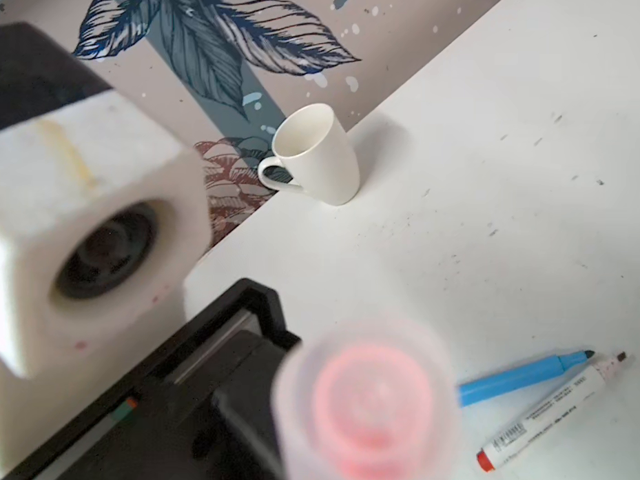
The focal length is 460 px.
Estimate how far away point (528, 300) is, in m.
0.410
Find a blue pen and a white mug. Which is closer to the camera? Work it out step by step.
Blue pen: at (475, 390), depth: about 37.2 cm
White mug: at (310, 143), depth: about 55.9 cm
Depths: 37.2 < 55.9
Closer to the camera: blue pen
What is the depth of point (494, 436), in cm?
35.8
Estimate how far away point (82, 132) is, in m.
0.069
